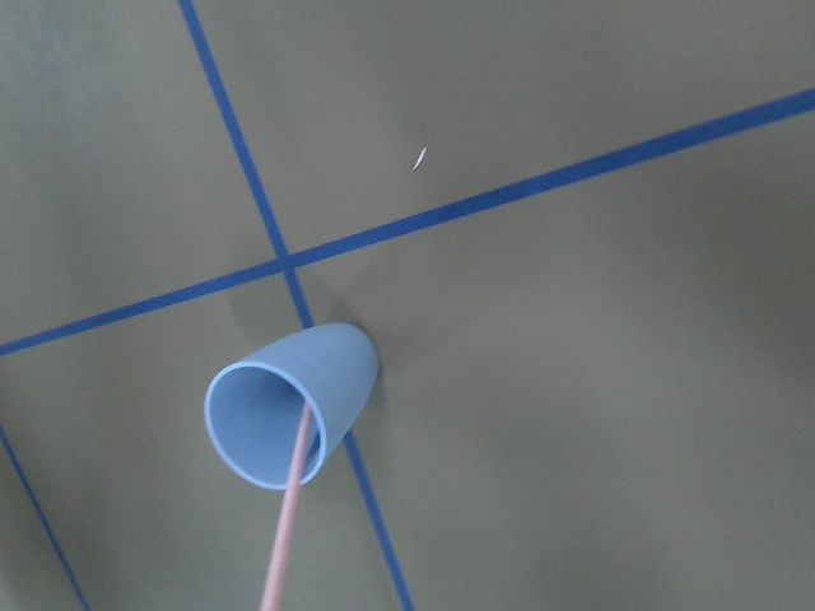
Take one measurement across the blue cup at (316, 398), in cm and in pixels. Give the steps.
True size ≈ 11.4 cm
Opposite edges: (216, 449), (377, 368)
Size in pixels = sqrt((377 - 216)^2 + (449 - 368)^2) = 180 px
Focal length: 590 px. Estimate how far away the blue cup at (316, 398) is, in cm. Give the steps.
Distance = focal length * true size / size in pixels = 590 * 11.4 / 180 = 37.4 cm
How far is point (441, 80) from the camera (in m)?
0.34
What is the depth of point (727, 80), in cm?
29.2
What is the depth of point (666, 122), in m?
0.31
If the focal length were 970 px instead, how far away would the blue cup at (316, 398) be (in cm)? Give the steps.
Distance = focal length * true size / size in pixels = 970 * 11.4 / 180 = 61.4 cm
